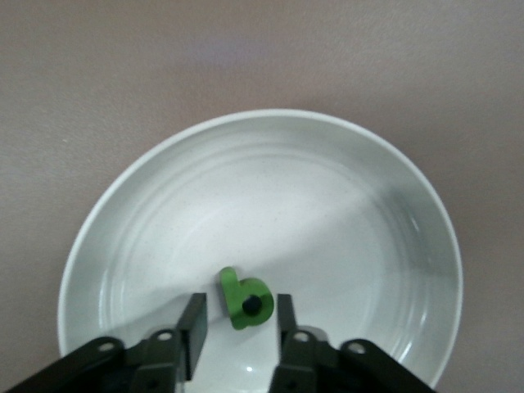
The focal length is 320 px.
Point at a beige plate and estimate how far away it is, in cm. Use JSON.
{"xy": [147, 213], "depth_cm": 15.3}
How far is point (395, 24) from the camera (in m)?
0.169
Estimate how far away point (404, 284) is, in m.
0.179
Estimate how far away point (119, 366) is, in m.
0.106
